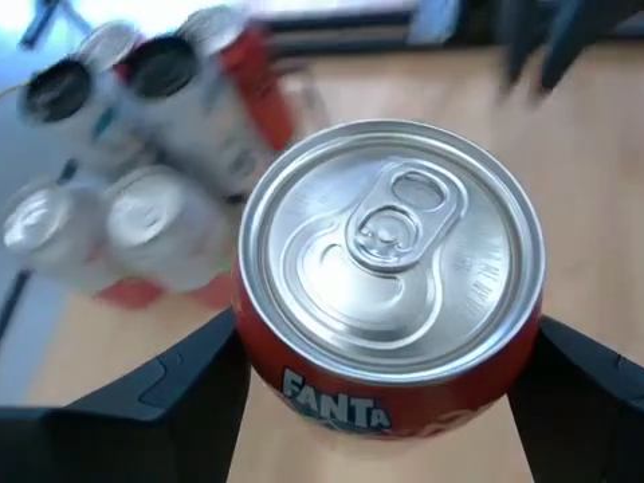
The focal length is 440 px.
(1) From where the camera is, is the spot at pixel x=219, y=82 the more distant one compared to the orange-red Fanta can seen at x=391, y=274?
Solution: yes
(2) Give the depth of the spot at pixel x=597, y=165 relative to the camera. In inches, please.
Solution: 19.3 inches
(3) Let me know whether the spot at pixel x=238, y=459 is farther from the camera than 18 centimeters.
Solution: yes
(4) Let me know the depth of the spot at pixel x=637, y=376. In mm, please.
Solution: 65 millimeters
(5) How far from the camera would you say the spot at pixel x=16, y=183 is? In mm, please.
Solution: 1790 millimeters
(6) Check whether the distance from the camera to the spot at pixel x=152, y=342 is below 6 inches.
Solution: no
